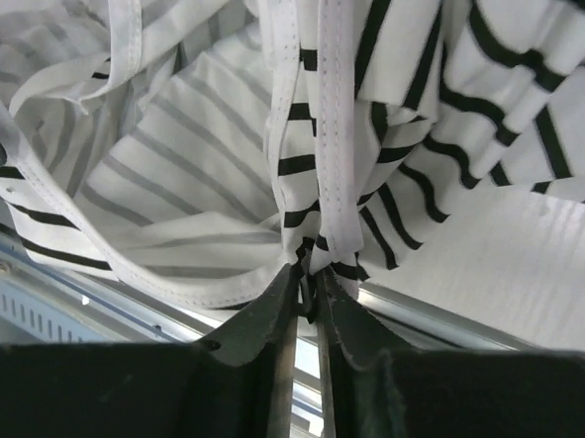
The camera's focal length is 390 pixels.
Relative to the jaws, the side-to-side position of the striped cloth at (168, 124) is 69 mm to the left.
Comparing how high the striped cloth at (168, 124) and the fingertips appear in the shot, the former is higher.
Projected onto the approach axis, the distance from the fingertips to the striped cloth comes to 78 mm.
